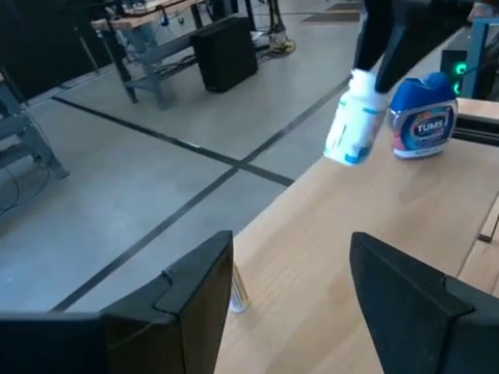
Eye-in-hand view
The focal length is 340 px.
Operator: In the camera image, does the blue bottle at column 422, row 118 fail to be on the gripper's left?
[A] no
[B] yes
Robot: B
Operator: Is more or less of the held bottle at column 355, row 131 found on the photo's left half than on its right half?
[A] more
[B] less
Robot: B
